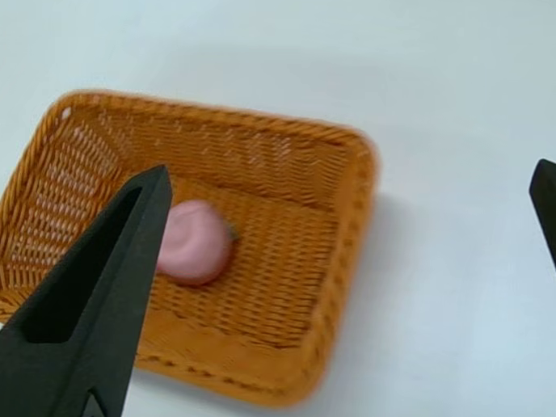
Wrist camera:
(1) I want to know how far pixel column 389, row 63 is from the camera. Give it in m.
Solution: 0.472 m
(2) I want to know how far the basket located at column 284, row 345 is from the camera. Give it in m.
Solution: 0.397 m
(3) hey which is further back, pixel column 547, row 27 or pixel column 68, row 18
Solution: Pixel column 68, row 18
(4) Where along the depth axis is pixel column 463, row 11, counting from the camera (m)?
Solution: 0.469 m
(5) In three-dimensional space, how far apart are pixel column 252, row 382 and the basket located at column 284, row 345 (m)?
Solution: 0.077 m
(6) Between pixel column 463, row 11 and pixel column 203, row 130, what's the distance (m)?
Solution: 0.265 m
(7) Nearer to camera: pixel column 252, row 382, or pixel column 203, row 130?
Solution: Pixel column 252, row 382
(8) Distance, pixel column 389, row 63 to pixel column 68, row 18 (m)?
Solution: 0.397 m
